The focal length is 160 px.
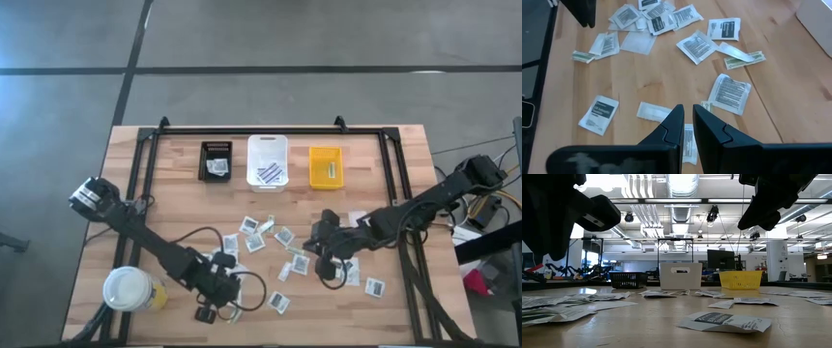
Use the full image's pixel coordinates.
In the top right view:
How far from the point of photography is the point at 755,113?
21.6 centimetres

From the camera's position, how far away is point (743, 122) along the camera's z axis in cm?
21.4

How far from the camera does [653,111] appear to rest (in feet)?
0.799

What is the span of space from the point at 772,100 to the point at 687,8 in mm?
237

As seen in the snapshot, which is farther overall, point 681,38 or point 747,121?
point 681,38

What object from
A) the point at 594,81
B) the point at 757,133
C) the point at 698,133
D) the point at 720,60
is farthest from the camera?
the point at 594,81

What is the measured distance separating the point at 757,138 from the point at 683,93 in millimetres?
119

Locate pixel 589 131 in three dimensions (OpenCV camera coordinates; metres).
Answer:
(-0.135, 0.073, 0.246)

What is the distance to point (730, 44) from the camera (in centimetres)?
27.0

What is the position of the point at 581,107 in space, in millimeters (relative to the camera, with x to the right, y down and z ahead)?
(-161, 36, 268)

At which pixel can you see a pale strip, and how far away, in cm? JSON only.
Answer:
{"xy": [689, 140], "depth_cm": 21.6}

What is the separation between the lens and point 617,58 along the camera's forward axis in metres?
0.301

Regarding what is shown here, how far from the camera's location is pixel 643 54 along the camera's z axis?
0.294 m

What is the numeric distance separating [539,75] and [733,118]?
377 millimetres

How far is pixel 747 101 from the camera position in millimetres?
225

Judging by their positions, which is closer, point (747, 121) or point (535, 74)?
point (747, 121)

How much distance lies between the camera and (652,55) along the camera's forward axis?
28.9cm

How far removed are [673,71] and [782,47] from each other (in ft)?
0.590
